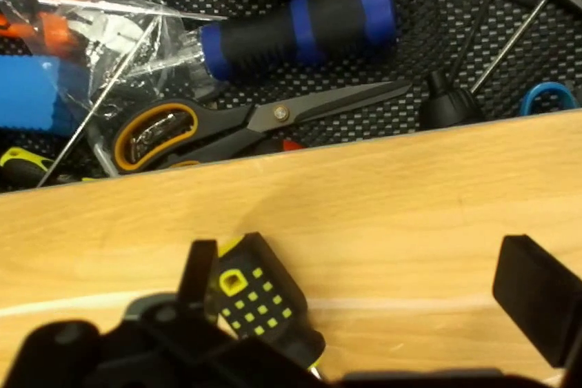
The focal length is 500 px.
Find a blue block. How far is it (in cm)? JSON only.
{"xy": [26, 80], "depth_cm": 31.4}
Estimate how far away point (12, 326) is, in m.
0.24
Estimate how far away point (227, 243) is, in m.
0.20
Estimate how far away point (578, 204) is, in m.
0.20
